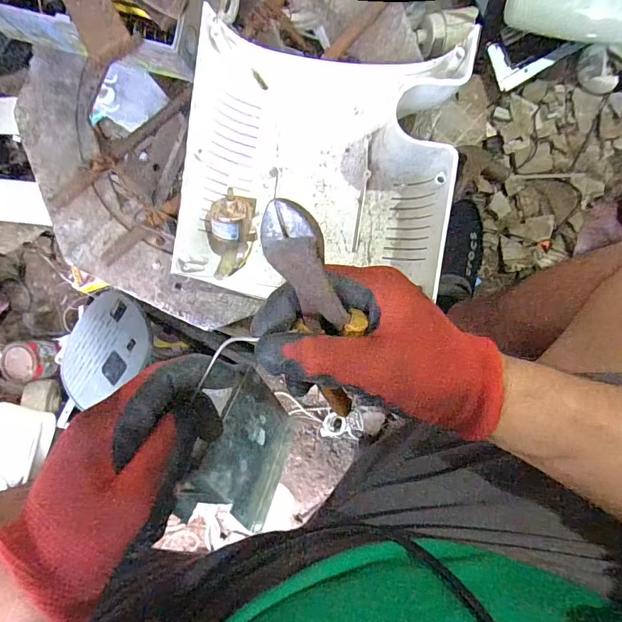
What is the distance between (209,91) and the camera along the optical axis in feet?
1.092

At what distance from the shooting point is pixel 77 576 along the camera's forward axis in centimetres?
19.0

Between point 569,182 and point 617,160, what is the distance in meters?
0.082

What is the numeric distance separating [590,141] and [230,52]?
2.113 feet

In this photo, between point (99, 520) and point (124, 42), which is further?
point (124, 42)

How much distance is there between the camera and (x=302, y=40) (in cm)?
41.5

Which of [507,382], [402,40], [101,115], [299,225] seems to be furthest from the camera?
[101,115]

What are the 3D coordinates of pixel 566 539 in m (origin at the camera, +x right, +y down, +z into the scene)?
(0.166, 0.149, 0.268)

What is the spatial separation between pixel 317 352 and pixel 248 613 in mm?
167

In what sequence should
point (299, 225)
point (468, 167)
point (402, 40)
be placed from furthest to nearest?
point (468, 167) → point (402, 40) → point (299, 225)

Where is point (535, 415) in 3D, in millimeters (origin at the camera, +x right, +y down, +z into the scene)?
(122, 57, 225)

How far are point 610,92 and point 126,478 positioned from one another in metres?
0.880

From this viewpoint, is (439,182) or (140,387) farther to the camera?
(439,182)

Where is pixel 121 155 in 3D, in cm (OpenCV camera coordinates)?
(-19.0, -15.5, 40.7)

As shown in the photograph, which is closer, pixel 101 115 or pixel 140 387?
pixel 140 387

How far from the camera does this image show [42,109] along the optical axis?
413 mm

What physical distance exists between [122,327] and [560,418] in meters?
0.581

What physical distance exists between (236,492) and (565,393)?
22.9cm

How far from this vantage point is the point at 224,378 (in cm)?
27.2

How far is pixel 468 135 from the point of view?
2.302 ft

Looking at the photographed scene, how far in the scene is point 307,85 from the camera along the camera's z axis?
38.1 cm

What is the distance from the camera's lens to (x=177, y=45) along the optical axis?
1.146ft

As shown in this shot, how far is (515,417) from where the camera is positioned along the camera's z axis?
0.750 ft
